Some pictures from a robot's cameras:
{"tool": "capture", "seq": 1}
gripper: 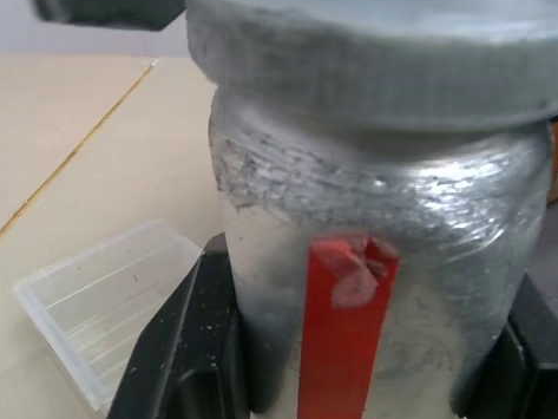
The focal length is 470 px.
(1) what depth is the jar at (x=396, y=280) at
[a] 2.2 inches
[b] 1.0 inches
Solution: a
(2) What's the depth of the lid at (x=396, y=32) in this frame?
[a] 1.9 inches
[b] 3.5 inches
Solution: a
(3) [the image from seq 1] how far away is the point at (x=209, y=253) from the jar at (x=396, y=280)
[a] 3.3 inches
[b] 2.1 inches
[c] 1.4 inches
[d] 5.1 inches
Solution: c
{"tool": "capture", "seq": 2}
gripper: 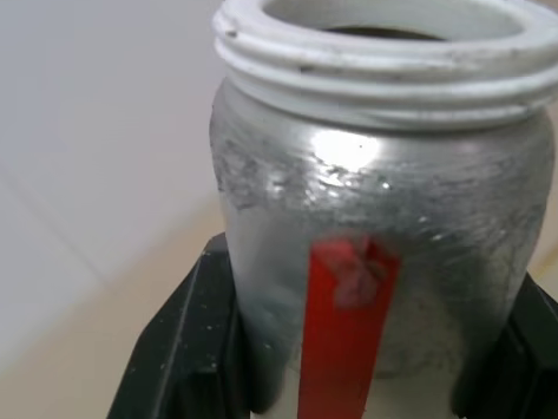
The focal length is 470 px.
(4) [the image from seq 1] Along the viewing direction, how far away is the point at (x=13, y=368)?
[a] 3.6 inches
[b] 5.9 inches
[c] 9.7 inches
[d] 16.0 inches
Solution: c
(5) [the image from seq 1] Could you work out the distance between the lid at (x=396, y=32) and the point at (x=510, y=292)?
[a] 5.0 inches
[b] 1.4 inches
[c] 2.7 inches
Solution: b
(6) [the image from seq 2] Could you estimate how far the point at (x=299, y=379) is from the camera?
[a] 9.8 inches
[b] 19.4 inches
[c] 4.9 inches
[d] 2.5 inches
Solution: d
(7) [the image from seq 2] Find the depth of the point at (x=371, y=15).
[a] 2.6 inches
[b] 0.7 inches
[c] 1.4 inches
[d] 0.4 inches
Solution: a
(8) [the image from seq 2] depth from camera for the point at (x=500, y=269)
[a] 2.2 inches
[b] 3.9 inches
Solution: a
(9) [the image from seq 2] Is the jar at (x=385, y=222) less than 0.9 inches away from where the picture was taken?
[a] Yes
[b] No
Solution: b
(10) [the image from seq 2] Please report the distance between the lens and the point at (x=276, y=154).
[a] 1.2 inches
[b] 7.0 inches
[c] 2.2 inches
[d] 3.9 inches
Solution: c
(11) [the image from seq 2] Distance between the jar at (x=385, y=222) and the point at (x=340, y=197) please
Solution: 0.2 inches
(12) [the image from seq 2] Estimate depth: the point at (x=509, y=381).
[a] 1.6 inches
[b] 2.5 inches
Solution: b
